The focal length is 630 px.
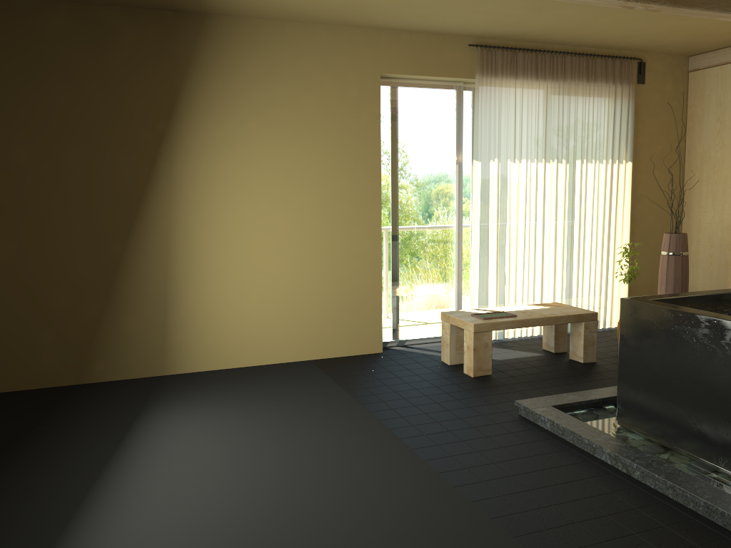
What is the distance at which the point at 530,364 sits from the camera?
497 cm

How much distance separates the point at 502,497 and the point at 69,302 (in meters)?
3.27

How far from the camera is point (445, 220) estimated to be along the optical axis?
5661 mm

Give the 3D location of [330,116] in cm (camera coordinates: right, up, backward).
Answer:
(-28, 117, -502)

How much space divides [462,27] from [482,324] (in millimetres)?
2380

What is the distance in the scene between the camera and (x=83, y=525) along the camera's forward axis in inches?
102

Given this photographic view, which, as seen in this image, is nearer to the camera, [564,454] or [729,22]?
[564,454]

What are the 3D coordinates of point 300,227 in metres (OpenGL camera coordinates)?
(-0.52, 0.29, -5.02)

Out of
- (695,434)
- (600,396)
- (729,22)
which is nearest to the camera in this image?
(695,434)

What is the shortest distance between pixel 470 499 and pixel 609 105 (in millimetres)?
4405

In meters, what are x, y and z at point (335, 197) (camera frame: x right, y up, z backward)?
(-0.24, 0.54, -5.10)

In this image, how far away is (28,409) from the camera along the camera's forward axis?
403cm

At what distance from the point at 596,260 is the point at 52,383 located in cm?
477

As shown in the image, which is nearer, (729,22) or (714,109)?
(729,22)

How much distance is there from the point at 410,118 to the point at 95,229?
269 centimetres

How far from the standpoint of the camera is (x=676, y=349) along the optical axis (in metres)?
3.18

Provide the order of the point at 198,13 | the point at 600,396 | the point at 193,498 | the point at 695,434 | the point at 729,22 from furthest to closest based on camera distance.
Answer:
the point at 729,22
the point at 198,13
the point at 600,396
the point at 695,434
the point at 193,498

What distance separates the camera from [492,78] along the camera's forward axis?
546 cm

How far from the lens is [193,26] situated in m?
4.59

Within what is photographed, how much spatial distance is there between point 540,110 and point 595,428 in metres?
3.22

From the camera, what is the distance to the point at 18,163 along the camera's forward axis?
14.1ft

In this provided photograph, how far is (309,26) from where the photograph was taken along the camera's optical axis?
4.89 m

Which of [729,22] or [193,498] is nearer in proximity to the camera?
[193,498]
